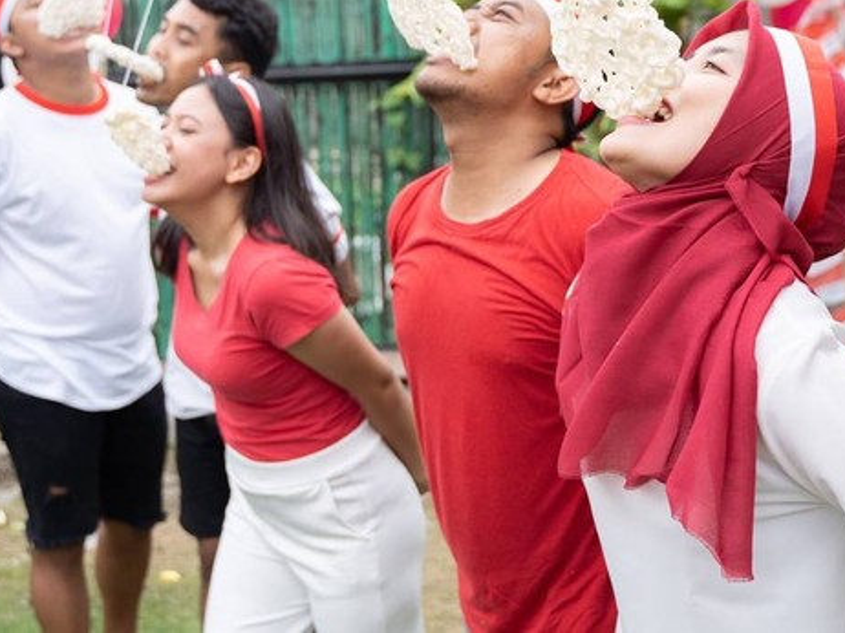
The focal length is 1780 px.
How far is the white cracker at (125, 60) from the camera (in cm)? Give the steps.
Edge pixels: (87, 38), (164, 76)
Physical size ≈ 23.8 cm
Apparent size = √((164 − 87)² + (76 − 38)²) = 86 px
Distance = focal length × physical size ÷ apparent size = 1780 × 23.8 ÷ 86 = 492.6 cm
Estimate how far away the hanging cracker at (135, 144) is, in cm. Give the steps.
Edge pixels: (147, 109), (147, 175)
Physical size ≈ 15.9 cm
Apparent size = 175 − 109 = 66 px
Distance = focal length × physical size ÷ apparent size = 1780 × 15.9 ÷ 66 = 428.8 cm
